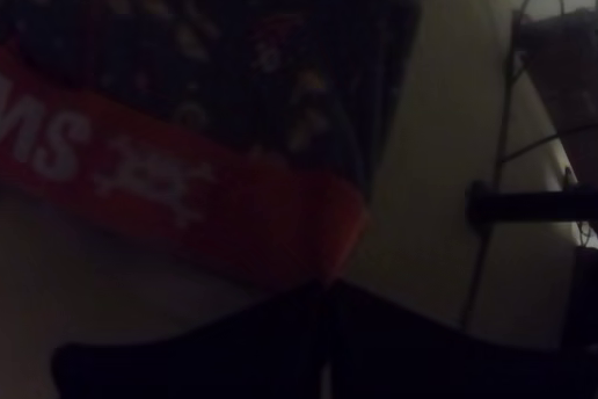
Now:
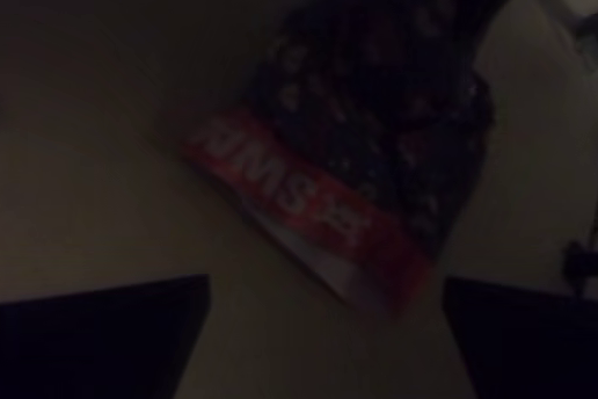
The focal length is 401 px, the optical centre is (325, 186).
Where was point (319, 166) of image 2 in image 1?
[95, 103]
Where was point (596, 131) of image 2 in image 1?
[496, 54]
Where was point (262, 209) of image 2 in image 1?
[16, 183]
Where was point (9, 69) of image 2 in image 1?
out of view
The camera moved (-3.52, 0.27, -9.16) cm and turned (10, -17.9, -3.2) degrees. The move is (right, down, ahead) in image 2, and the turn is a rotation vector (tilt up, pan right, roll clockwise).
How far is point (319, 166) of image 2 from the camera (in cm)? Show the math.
In image 1: (95, 103)
Lens distortion: too large to triangulate
Depth by eye ≈ 24.0 cm
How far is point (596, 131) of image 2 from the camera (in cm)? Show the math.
In image 1: (496, 54)
Lens distortion: too large to triangulate
Depth by eye ≈ 45.6 cm
